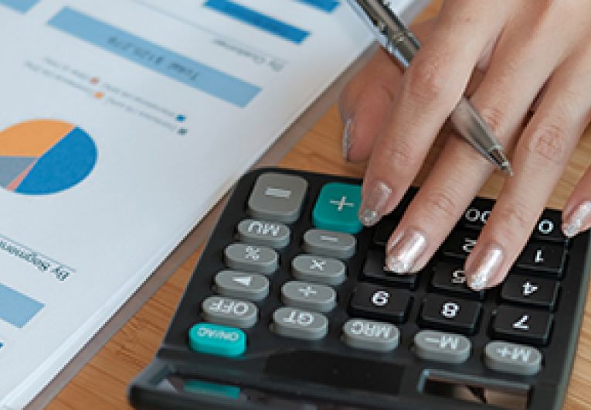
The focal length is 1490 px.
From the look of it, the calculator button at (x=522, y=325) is 15.5 inches from the camera.
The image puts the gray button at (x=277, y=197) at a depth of 17.2 inches.
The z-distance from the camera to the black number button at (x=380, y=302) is 15.9 inches.
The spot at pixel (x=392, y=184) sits 17.1 inches from the camera.
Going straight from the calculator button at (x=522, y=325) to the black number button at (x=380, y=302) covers 1.5 inches.
